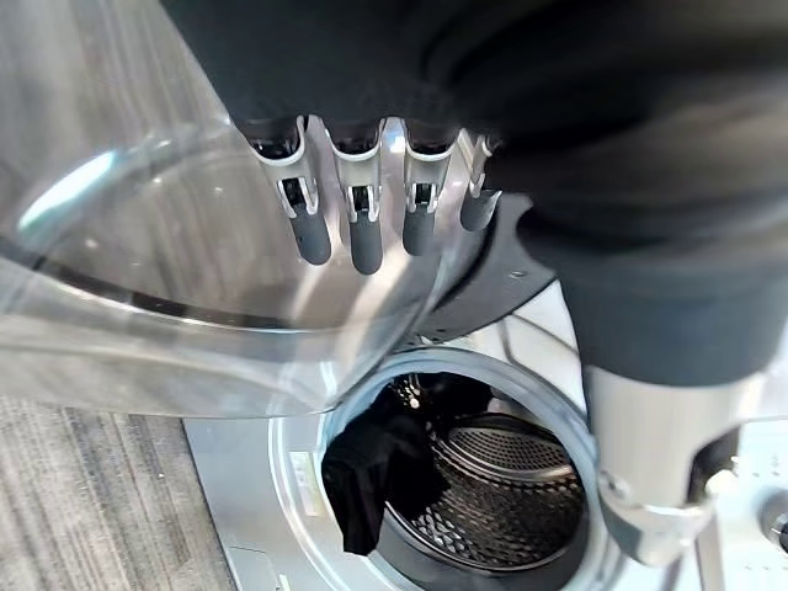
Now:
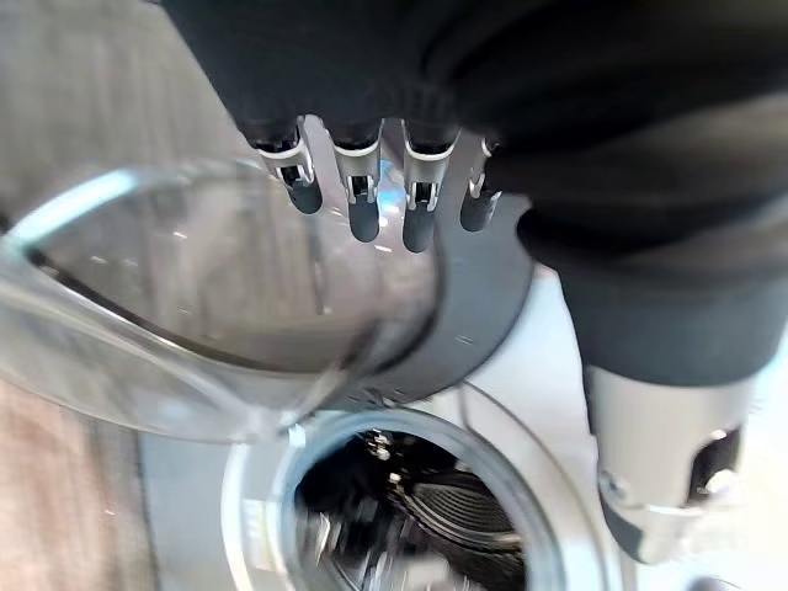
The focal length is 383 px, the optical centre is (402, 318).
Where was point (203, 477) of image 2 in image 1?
[248, 435]
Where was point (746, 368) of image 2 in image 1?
on the gripper
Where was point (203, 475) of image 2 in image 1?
[248, 434]
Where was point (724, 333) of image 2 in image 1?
on the gripper
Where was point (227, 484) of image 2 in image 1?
[272, 440]
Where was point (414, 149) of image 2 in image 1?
on the gripper
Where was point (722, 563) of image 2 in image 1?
[782, 471]
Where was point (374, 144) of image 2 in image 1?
on the gripper
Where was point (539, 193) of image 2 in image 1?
on the gripper
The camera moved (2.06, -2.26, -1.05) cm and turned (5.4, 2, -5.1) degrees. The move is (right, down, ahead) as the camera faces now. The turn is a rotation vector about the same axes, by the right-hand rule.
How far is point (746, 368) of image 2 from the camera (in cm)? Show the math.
Same point in image 1: it moves with the camera, so can't triangulate
Depth ≈ 6.7 cm
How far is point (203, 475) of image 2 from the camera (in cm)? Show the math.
Same point in image 1: (248, 434)
Lens distortion: small
With the camera's turn undone = (248, 434) rotated by (-5.4, -2, 5.1) degrees = (215, 461)
Parallax in y = 461 - 475 = -14 px
Pixels from centre = 461 - 318 = 143 px
Depth = (focal length · move down - pixels from centre · move ahead) / parallax = (383 · (-2.26) - 143 · (-1.05)) / (-14) = (-865.58 - (-150.15)) / (-14) = -715.43 / (-14) = 51.1 cm
